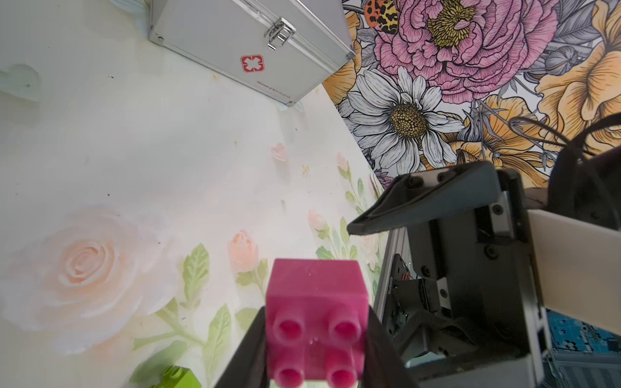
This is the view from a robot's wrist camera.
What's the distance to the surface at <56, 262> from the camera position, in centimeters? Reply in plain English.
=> The camera is 20.7 cm from the surface at <56, 262>.
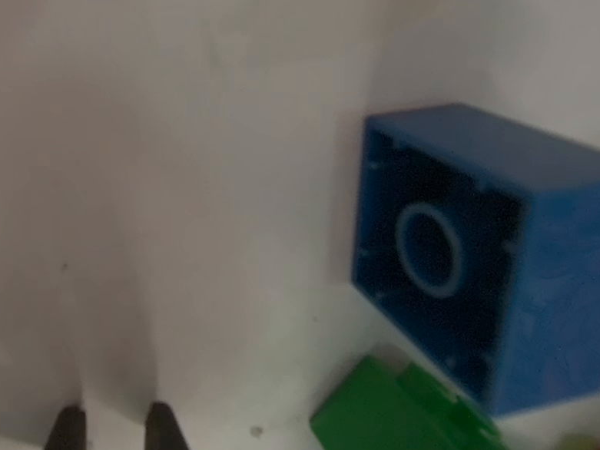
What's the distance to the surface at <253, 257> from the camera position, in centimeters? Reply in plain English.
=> The camera is 9.9 cm from the surface at <253, 257>.
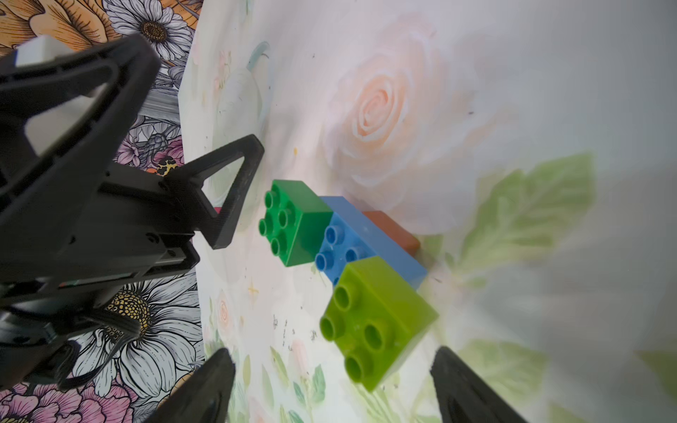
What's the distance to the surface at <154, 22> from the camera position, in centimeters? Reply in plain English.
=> The camera is 41.1 cm from the surface at <154, 22>.
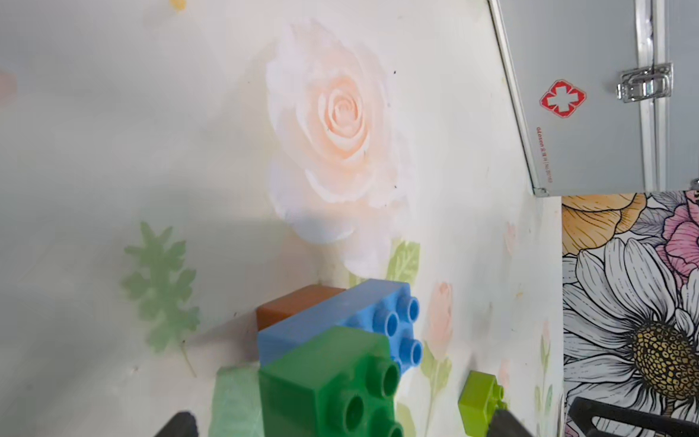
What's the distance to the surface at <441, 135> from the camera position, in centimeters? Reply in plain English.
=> The camera is 28.0 cm from the surface at <441, 135>.
